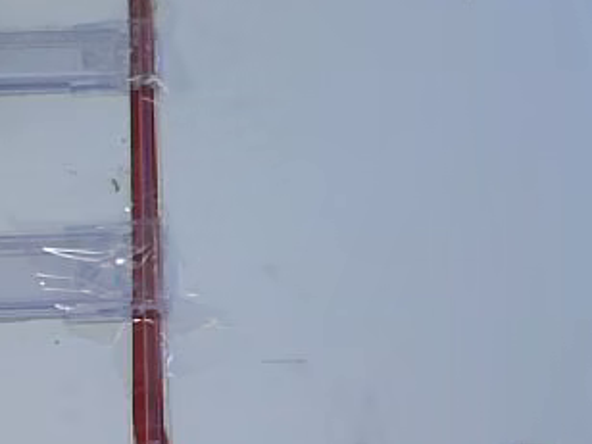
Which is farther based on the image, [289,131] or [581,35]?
[581,35]

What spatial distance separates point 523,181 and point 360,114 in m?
0.068

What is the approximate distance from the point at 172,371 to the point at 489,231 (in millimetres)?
130

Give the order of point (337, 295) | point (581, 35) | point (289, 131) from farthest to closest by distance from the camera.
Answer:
point (581, 35), point (289, 131), point (337, 295)

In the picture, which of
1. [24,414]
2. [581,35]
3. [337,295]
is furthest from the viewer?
[581,35]

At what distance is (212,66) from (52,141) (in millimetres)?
77

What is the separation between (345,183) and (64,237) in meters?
0.108

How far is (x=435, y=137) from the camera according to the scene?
38.3cm

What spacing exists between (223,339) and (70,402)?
2.18 inches

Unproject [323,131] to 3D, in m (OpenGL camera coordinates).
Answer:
(0.011, 0.036, -0.378)

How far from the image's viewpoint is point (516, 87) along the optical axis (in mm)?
406

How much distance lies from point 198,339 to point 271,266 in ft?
0.131

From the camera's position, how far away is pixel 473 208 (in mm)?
362

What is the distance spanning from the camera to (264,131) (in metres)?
0.374

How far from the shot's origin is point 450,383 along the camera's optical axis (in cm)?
31.3

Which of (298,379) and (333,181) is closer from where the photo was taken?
(298,379)

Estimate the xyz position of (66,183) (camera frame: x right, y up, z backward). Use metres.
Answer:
(-0.086, 0.015, -0.345)

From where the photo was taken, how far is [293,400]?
0.301 m

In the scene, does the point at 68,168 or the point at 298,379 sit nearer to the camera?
the point at 298,379

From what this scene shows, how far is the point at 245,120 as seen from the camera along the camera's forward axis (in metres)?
0.377

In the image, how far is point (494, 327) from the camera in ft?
1.081

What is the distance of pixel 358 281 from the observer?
0.333m

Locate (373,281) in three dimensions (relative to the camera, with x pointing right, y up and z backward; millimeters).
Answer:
(27, -21, -334)
